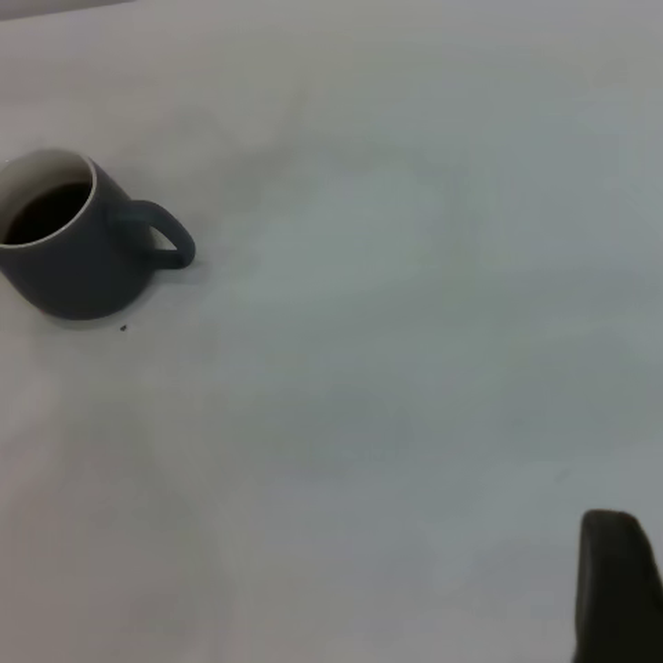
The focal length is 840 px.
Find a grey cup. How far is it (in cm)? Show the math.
Location: (78, 264)
Edge pixels: (35, 306), (116, 184)
Apparent size = sqrt((116 - 35)^2 + (306 - 184)^2) = 146 px
Real size ≈ 9.5 cm
Depth = focal length * real size / apparent size = 840 * 9.5 / 146 = 54.7 cm
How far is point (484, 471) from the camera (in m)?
0.49
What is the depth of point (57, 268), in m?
0.51
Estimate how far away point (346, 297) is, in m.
0.56
